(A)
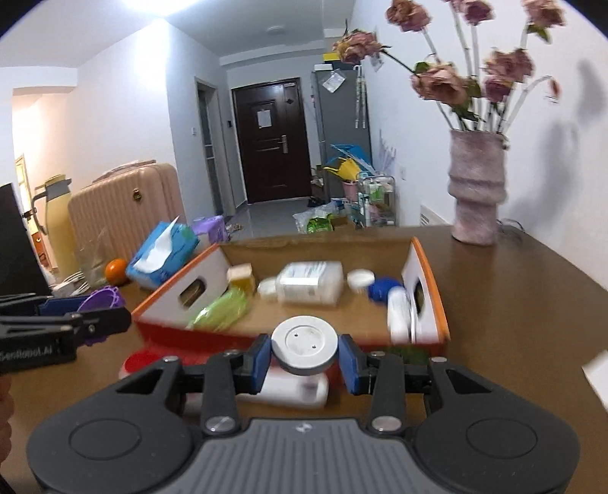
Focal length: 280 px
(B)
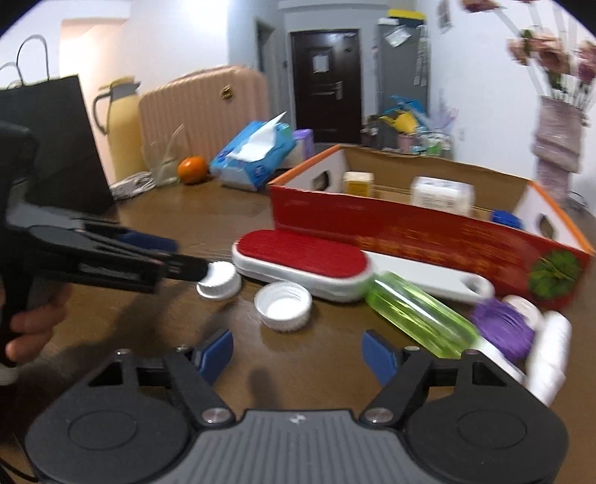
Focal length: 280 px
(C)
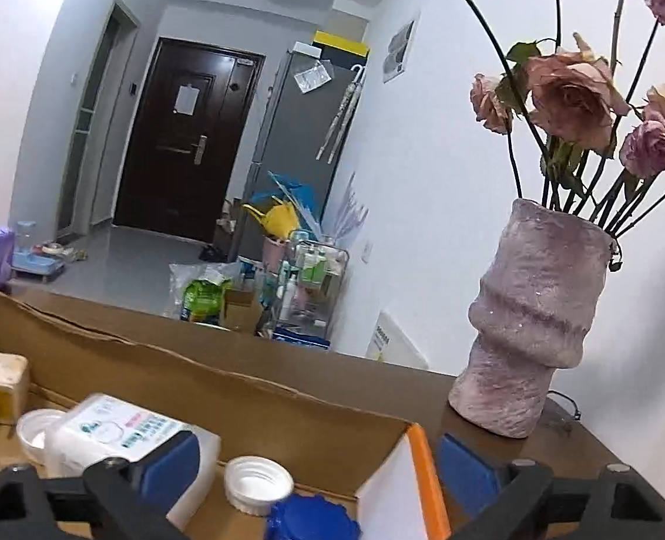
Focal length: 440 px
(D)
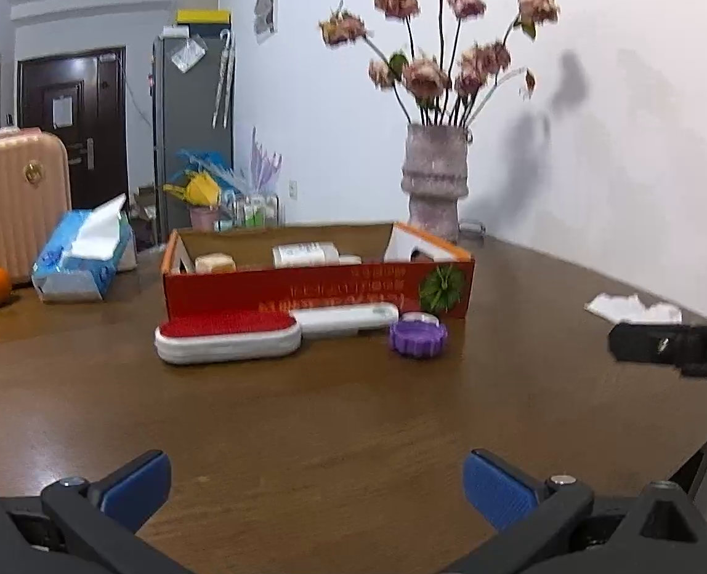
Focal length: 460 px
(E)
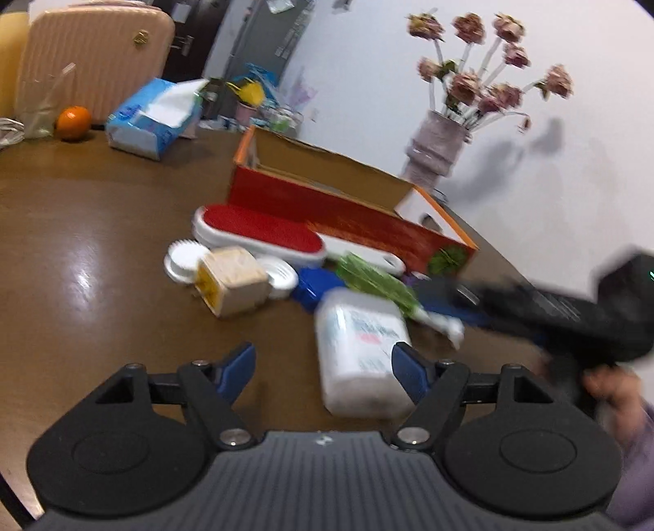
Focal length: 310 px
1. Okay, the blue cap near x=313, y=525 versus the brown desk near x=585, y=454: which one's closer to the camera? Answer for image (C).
The blue cap.
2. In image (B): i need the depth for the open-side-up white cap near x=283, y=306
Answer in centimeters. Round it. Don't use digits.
Twenty-one centimetres.
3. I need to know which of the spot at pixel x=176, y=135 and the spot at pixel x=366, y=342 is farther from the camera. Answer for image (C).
The spot at pixel x=176, y=135.
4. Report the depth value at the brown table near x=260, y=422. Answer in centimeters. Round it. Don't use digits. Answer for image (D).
Thirty-one centimetres.
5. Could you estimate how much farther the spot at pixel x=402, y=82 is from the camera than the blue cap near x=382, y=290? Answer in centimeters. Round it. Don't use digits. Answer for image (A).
One hundred centimetres.
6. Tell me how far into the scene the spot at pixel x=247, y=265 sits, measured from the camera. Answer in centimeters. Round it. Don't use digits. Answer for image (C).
Two hundred seventy-eight centimetres.
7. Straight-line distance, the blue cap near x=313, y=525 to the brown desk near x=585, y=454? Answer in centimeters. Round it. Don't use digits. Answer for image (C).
Forty centimetres.
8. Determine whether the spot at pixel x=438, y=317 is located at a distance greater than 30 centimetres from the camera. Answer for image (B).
Nope.
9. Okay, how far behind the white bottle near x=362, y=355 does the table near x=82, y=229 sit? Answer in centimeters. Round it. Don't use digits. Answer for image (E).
Four centimetres.
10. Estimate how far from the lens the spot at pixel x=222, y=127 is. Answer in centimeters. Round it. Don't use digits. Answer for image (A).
Three hundred seventy-eight centimetres.
